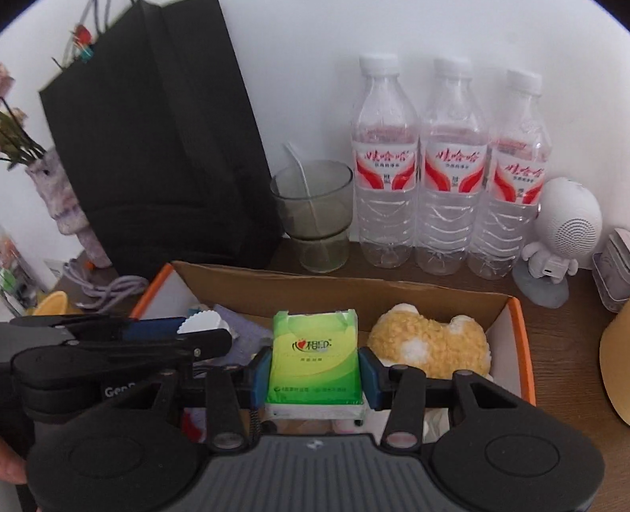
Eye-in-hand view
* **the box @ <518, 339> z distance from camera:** 6.7 in
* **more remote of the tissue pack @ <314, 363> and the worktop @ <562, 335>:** the worktop
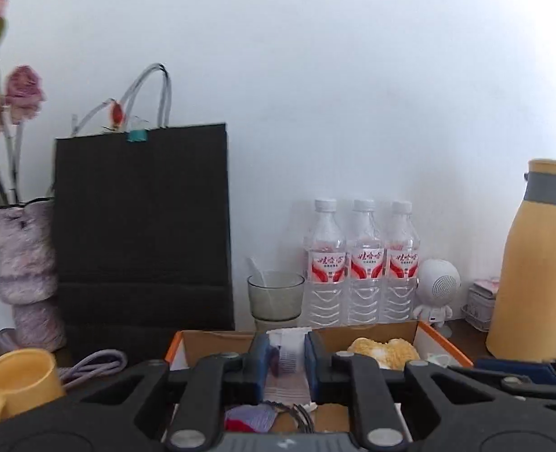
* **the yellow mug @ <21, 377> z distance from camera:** 11.3 in
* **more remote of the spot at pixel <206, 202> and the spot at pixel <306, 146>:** the spot at pixel <306, 146>
